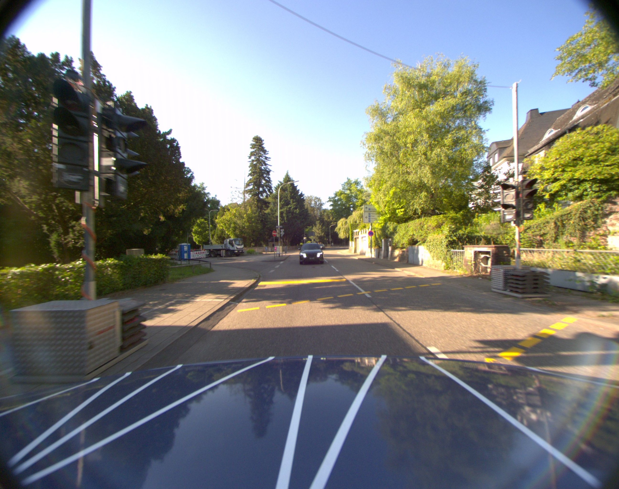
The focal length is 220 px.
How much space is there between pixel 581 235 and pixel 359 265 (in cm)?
1118

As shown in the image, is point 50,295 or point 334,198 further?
point 334,198

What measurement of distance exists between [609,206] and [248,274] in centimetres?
1754

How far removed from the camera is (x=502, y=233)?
11.3 meters

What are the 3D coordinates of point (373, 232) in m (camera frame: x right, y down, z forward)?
(6.47, -1.44, 22.39)

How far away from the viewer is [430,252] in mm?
12792

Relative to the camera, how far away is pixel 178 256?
1164 inches

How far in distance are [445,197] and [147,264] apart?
20.3 meters

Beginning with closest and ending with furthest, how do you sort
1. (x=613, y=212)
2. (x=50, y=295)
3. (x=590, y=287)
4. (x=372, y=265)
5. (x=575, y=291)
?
(x=50, y=295), (x=590, y=287), (x=575, y=291), (x=613, y=212), (x=372, y=265)

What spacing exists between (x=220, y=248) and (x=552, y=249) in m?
34.7

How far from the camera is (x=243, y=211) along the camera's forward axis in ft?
154

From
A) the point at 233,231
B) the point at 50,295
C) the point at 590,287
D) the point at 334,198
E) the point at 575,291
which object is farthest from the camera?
the point at 334,198

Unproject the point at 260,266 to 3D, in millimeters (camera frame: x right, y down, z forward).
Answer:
(-4032, 1561, 17302)

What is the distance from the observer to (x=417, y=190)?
51.3ft

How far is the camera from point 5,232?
14.2m

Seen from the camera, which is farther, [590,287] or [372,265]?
[372,265]

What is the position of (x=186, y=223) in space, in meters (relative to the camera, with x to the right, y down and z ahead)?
(-7.68, -1.46, 13.43)

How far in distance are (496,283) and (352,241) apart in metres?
28.9

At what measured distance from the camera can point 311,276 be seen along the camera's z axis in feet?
35.9

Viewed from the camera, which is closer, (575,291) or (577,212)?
(575,291)

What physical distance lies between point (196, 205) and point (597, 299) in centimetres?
1695

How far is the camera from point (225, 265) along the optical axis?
64.7 ft

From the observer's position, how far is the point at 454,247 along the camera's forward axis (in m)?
11.3
